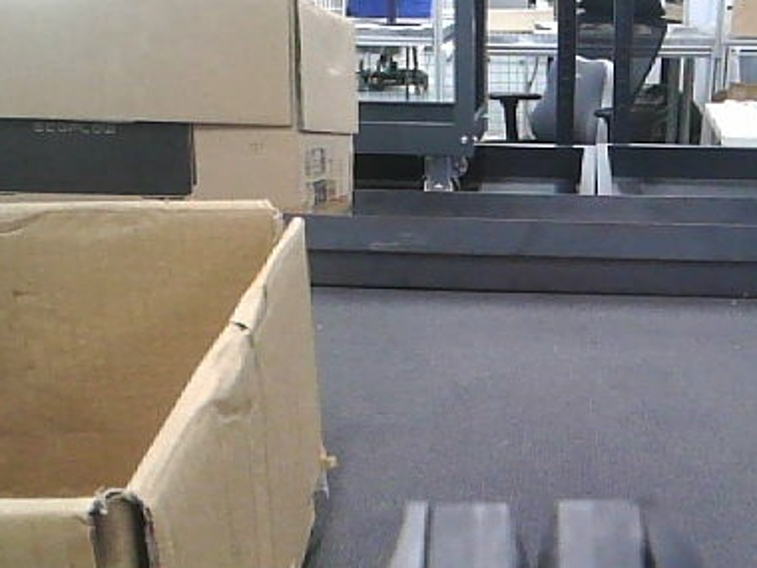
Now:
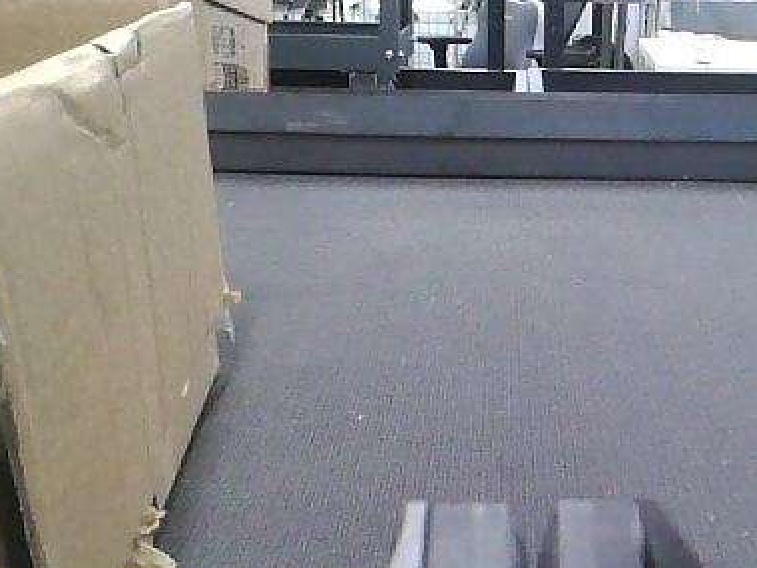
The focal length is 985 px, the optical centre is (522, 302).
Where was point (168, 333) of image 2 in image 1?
[281, 532]
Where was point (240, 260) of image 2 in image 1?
[329, 392]
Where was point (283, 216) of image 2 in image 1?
[368, 338]
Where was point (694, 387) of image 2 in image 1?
[746, 553]
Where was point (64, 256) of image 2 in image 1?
[216, 538]
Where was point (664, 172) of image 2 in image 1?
[725, 290]
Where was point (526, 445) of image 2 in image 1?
out of view
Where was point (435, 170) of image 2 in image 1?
[507, 286]
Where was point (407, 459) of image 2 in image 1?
out of view
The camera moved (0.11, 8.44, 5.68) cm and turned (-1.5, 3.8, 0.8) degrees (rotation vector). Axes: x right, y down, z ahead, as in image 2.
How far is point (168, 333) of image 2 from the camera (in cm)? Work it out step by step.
In image 1: (281, 532)
Lens distortion: small
With the camera's turn undone = (281, 532) rotated by (1.5, -3.8, -0.8) degrees = (215, 513)
Disparity in y = 513 − 333 = 180 px
Pixels from centre = 513 − 302 = 211 px
Depth = (focal length × move down − pixels from centre × move ahead) ÷ disparity = (985 × 8.44 − 211 × 5.68) ÷ 180 = (8313.4 − 1198.48) ÷ 180 = 7114.92 ÷ 180 = 39.5 cm
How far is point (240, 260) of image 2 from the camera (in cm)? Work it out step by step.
In image 1: (329, 392)
Lens distortion: small
With the camera's turn undone = (329, 392) rotated by (1.5, -3.8, -0.8) degrees = (262, 370)
Disparity in y = 370 − 260 = 110 px
Pixels from centre = 370 − 302 = 68 px
Depth = (focal length × move down − pixels from centre × move ahead) ÷ disparity = (985 × 8.44 − 68 × 5.68) ÷ 110 = (8313.4 − 386.24) ÷ 110 = 7927.16 ÷ 110 = 72.1 cm
